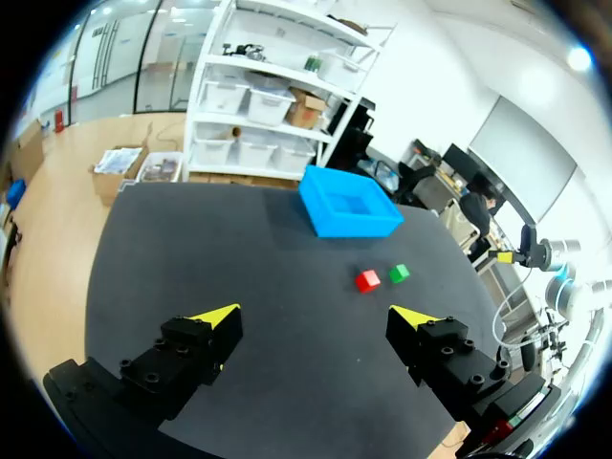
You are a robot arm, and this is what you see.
[request] Between the spot at <229, 160> and the spot at <175, 96>, what's closest to the camera?
[reply] the spot at <229, 160>
[request] Now find how far the spot at <213, 143> is from the spot at <385, 160>. No need to be exact.
[reply] 1.8 meters
[request] Can you see whether the spot at <343, 186> or the spot at <213, 143> is farther from the camera?
[reply] the spot at <213, 143>
[request] Is the distance from the camera to the spot at <385, 160> smaller than the distance from the camera to the spot at <453, 230>?
[reply] no
[request] In three-dimensional space, how far apart are the spot at <453, 230> and the spot at <175, 96>? No need to be exact.
[reply] 3.9 meters
